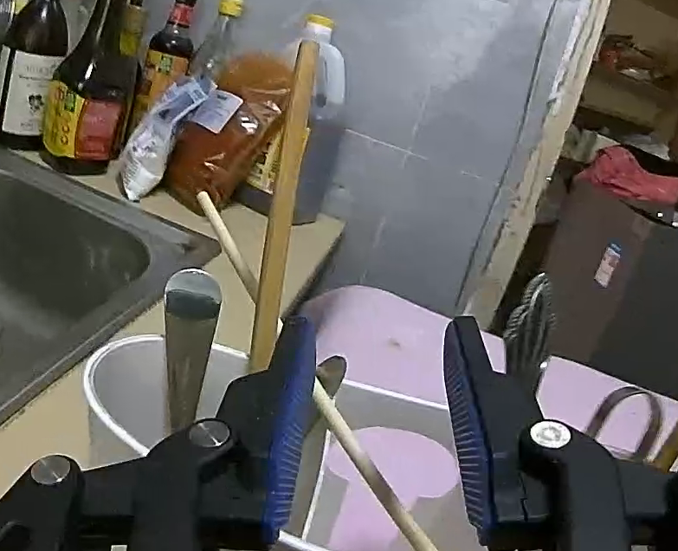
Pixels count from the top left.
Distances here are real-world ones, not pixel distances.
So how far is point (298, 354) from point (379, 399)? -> Roughly 7.0 centimeters
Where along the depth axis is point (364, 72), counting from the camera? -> Roughly 66.1 centimeters
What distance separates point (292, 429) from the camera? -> Roughly 9.3 centimeters
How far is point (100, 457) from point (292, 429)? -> Roughly 6.1 centimeters
